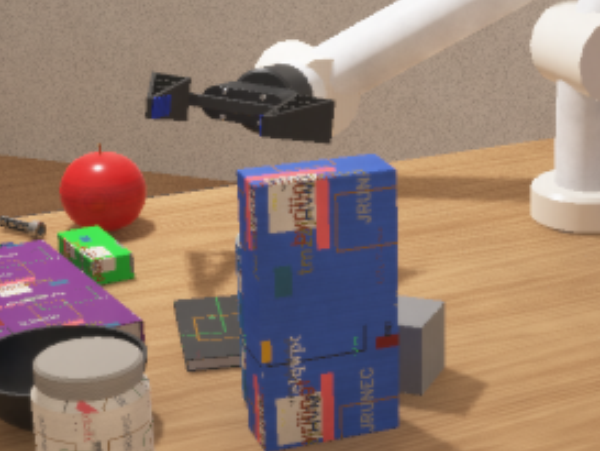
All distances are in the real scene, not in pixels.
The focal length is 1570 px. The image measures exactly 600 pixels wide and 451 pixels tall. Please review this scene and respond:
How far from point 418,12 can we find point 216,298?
0.356 meters

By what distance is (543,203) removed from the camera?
1403mm

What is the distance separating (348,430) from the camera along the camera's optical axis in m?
1.031

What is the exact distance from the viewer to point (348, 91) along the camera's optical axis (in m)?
1.477

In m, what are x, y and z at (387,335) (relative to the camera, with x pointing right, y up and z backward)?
(0.057, -0.071, -1.018)

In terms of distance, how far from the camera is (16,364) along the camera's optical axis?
1107 millimetres

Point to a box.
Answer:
(97, 254)

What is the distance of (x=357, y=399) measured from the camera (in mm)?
1026

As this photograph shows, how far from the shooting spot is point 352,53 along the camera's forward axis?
1.458 meters

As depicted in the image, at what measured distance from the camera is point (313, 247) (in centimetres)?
98.2

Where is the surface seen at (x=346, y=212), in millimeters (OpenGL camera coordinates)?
(29, 8, -982)

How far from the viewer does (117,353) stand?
942 millimetres
